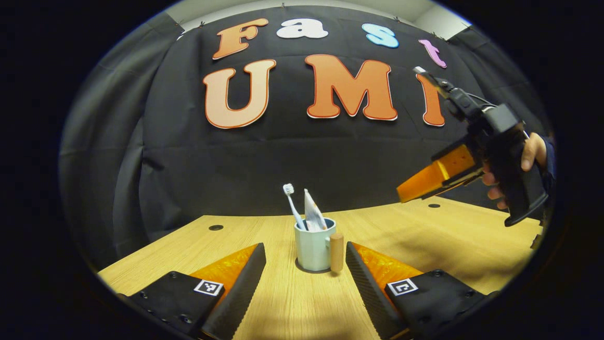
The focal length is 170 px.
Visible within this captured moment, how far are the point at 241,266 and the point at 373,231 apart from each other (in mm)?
454

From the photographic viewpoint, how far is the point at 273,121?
23.16 inches

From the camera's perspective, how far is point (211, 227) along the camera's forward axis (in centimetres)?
52.9

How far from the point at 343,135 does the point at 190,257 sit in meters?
0.683

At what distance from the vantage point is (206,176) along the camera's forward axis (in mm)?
624

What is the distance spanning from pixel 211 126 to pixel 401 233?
0.797m

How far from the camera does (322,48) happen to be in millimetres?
521

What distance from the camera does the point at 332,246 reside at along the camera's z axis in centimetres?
25.0

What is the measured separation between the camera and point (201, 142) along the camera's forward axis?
58.9cm

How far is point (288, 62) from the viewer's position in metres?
0.535

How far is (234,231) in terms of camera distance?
508mm

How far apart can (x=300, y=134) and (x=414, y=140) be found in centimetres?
52.4

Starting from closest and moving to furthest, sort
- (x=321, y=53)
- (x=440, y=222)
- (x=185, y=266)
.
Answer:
(x=185, y=266)
(x=440, y=222)
(x=321, y=53)

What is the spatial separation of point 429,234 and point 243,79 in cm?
89.1

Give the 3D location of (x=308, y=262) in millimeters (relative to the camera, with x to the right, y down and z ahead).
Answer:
(11, 204, 279)

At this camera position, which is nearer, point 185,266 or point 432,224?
point 185,266

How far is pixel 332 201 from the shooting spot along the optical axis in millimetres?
674

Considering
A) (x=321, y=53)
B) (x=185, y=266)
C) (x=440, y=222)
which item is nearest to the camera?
(x=185, y=266)

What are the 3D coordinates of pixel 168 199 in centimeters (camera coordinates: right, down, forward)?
(-60.0, 14.5, 55.8)

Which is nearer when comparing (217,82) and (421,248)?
(421,248)

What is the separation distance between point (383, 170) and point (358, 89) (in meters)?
0.397

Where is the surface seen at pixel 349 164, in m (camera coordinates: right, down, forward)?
(0.188, -0.024, 0.642)

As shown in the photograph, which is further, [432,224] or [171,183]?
[171,183]
